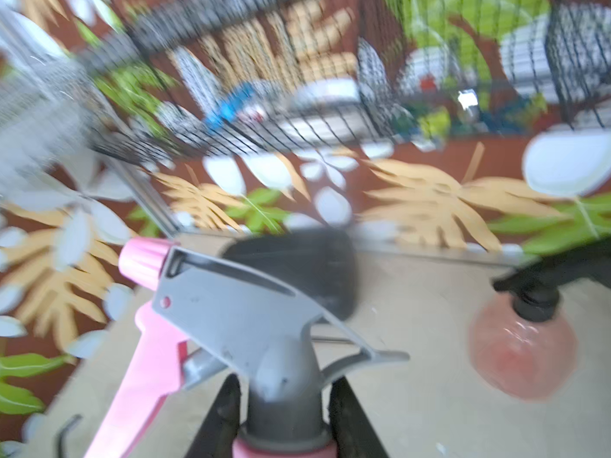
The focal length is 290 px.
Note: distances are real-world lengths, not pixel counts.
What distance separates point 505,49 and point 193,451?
0.367m

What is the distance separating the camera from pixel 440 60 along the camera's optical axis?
0.308 metres

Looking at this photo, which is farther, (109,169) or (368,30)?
(109,169)

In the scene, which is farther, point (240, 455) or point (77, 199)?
point (77, 199)

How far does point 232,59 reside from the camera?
1.227ft

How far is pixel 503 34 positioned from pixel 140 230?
2.481 ft

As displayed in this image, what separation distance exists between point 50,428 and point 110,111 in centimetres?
52.8

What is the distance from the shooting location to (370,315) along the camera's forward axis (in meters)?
0.443

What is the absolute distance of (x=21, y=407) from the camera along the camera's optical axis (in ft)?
1.651

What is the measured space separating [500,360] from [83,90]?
66.7 cm

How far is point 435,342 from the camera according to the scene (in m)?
0.395

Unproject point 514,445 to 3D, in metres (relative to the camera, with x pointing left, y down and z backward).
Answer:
(-0.208, 0.203, -0.312)

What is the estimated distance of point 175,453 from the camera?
393 millimetres

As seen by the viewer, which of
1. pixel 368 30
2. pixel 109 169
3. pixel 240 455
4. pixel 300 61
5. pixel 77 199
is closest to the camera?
pixel 240 455

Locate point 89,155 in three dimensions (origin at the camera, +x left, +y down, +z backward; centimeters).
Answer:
(46.9, -14.9, -58.9)

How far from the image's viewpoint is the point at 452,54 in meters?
0.302

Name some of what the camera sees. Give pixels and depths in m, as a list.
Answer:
- black nozzle [568, 264]: 0.230 m
- grey-and-pink spray nozzle [227, 309]: 0.103 m
- orange-red bottle [521, 355]: 0.286 m

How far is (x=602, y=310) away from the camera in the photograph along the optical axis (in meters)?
0.369
